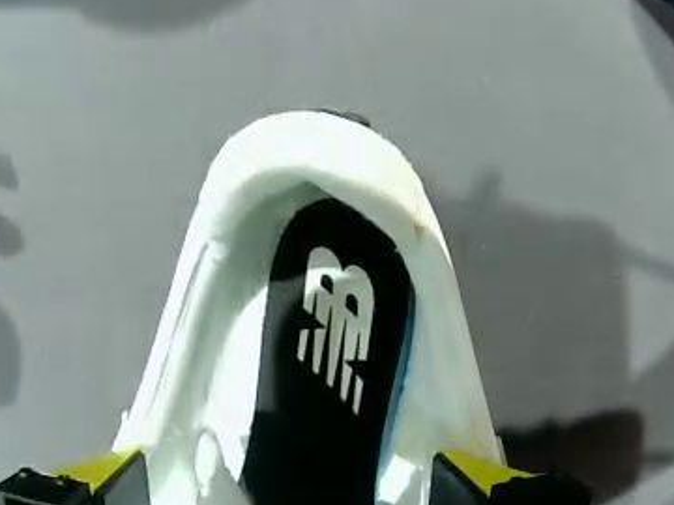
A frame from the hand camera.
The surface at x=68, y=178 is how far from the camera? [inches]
About 7.7in.
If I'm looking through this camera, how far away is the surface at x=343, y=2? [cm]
Maybe 20.8cm.
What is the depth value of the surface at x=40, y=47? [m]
Approximately 0.207m.
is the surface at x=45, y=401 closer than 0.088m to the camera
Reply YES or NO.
NO
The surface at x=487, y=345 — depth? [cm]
Approximately 18.8cm.
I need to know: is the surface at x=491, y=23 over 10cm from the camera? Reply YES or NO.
YES
